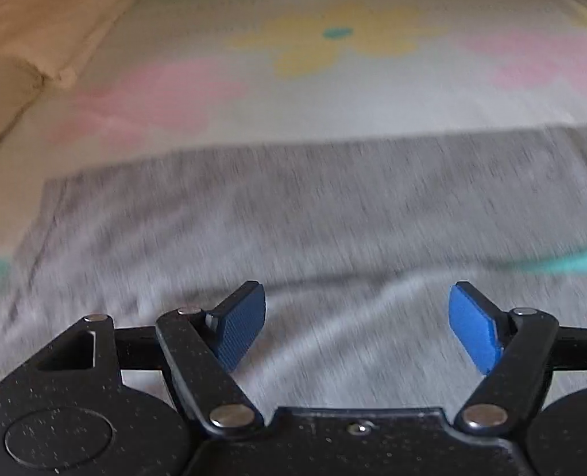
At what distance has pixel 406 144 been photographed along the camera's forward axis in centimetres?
40.4

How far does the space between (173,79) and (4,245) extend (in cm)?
33.2

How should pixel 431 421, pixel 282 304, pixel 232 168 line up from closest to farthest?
pixel 431 421 → pixel 282 304 → pixel 232 168

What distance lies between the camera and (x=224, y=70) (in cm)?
57.7

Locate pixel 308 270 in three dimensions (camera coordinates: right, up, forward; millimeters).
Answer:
(11, -23, 309)

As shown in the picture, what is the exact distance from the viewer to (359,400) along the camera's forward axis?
25.7 centimetres

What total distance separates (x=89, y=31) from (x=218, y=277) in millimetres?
693

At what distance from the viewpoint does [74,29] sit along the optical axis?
69.4cm

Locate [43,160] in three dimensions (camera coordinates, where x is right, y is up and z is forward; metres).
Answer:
(-0.332, 0.090, 0.493)

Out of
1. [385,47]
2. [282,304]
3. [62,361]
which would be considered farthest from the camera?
[385,47]

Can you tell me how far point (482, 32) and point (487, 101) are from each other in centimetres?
21.0

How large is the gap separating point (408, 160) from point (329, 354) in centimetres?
20.5

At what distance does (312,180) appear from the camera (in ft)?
1.301

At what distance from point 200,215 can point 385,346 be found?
194mm

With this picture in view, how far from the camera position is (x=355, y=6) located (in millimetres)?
682

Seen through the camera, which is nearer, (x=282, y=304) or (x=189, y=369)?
(x=189, y=369)

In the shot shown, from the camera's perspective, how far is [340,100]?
49.4 cm

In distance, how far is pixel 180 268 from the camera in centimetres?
32.9

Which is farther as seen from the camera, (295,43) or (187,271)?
(295,43)

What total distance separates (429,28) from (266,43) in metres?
0.257

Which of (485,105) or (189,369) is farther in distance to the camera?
(485,105)

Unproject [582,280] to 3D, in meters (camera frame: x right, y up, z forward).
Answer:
(0.217, -0.038, 0.276)

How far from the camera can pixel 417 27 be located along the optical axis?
604mm
